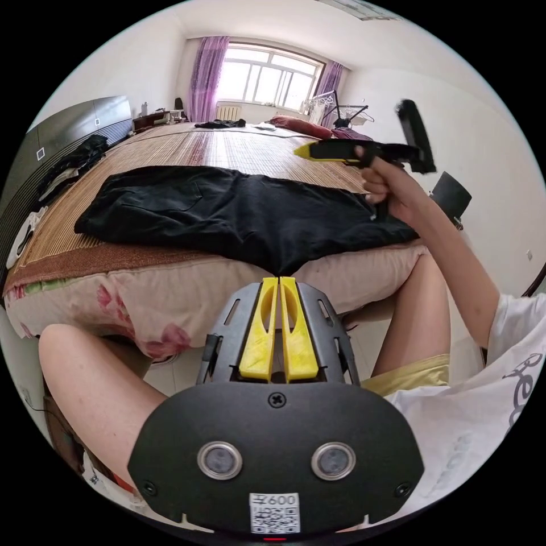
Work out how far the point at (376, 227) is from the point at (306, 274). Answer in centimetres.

31.3

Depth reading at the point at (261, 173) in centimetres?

56.0

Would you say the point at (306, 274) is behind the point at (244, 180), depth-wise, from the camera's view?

No.

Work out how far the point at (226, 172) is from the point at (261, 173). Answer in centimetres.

16.5

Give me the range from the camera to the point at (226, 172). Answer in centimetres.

45.1

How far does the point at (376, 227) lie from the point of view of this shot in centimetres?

44.7

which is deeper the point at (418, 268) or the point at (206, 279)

point at (418, 268)

